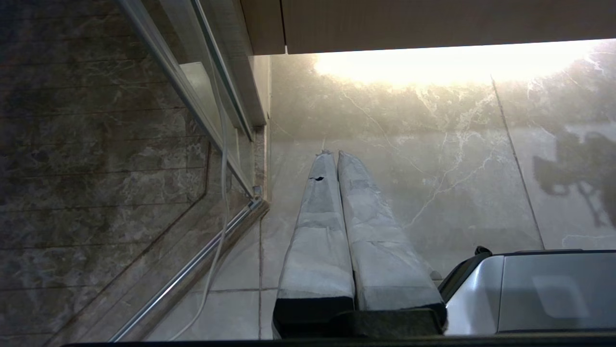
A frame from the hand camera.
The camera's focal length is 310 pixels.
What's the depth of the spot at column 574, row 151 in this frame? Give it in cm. Maybe 71.3 centimetres.
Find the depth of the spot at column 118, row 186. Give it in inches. It's 26.9 inches away.
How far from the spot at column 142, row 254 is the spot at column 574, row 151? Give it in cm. About 98.3 centimetres.
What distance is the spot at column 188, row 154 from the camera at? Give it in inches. It's about 28.1 inches away.
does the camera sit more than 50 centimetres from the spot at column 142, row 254 yes
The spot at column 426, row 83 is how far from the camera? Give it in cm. It's about 79.3 centimetres away.
